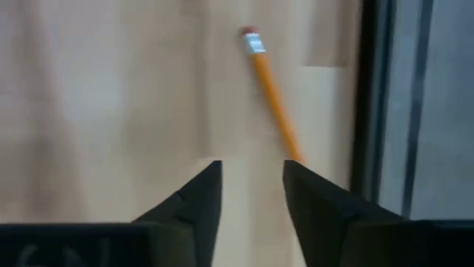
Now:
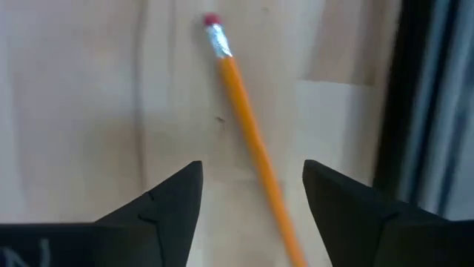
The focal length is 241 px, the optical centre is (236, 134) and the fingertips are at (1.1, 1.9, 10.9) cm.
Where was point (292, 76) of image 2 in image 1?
[296, 63]
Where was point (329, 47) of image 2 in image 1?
[318, 42]
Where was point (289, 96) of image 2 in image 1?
[295, 77]
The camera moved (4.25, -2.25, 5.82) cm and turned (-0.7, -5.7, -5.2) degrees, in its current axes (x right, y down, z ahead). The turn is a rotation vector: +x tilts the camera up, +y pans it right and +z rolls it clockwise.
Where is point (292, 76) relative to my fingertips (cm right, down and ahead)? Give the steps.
Same point in image 1: (296, 63)
Lens distortion: small
Without the rotation = (296, 63) rotated by (0.7, 5.7, 5.2) degrees = (329, 65)
Disparity in x = 329 - 292 = 37 px
Pixels from centre = 329 - 236 = 93 px
Depth = (focal length * move right - pixels from centre * move ahead) / disparity = (241 * 4.25 - 93 * 5.82) / 37 = (1024.25 - 541.26) / 37 = 482.99 / 37 = 13.1 cm
Right of the camera = (x - centre x) * depth / focal length = (292 - 236) * 13.1 / 241 = 3.0 cm
Down from the camera = (y - centre y) * depth / focal length = (76 - 134) * 13.1 / 241 = -3.2 cm
From the fingertips = (right, down, depth) - fingertips = (3.0, -3.2, 13.1) - (1.1, 1.9, 10.9) = (1.9, -5.1, 2.2) cm
Would the fingertips close on that exact spot? no
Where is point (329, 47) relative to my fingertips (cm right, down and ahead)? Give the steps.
Same point in image 1: (318, 42)
Lens distortion: small
Without the rotation = (318, 42) rotated by (0.7, 5.7, 5.2) degrees = (355, 44)
Disparity in x = 355 - 329 = 26 px
Pixels from centre = 355 - 236 = 119 px
Depth = (focal length * move right - pixels from centre * move ahead) / disparity = (241 * 4.25 - 119 * 5.82) / 26 = (1024.25 - 692.58) / 26 = 331.67 / 26 = 12.8 cm
Right of the camera = (x - centre x) * depth / focal length = (329 - 236) * 12.8 / 241 = 4.9 cm
Down from the camera = (y - centre y) * depth / focal length = (47 - 134) * 12.8 / 241 = -4.6 cm
From the fingertips = (right, down, depth) - fingertips = (4.9, -4.6, 12.8) - (1.1, 1.9, 10.9) = (3.8, -6.5, 1.9) cm
Would the fingertips close on that exact spot? no
